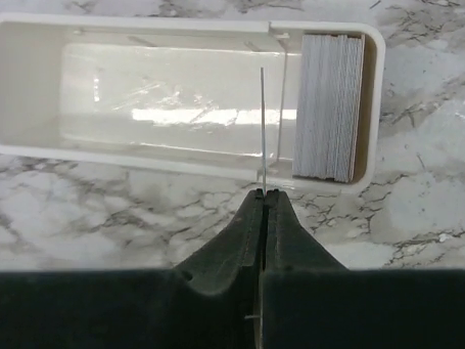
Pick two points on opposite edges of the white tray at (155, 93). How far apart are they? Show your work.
Physical size ≈ 9.7 cm
Edge pixels: (180, 172), (187, 19)
Apparent size = √((187 - 180)² + (172 - 19)²) = 153 px
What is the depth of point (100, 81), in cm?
32.6
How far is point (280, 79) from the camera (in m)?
0.299
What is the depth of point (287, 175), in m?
0.248
